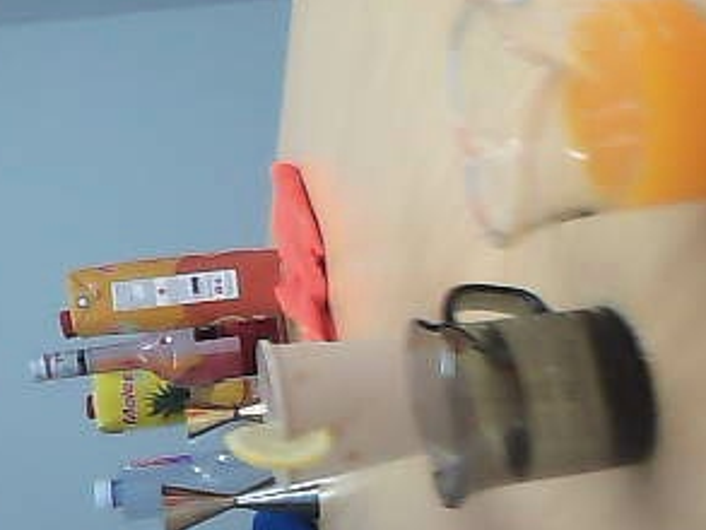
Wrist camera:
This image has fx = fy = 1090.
Query: What's the depth of the spot at pixel column 145, row 184 in this frame? Roughly is fine. Tell me briefly.
Result: Depth: 260 centimeters.
Query: farther from camera: the spot at pixel column 227, row 468 than the spot at pixel column 512, row 172?
Result: Yes
Query: How far off is the spot at pixel column 249, row 42 from whoever took this picture? Roughly is fine. Tell me briefly.
Result: Roughly 276 centimeters from the viewpoint.
Query: What is the direct line distance between the spot at pixel column 280, row 30 and the spot at pixel column 512, row 172? Roughly is fine. Tell me briefly.
Result: Around 260 centimeters.
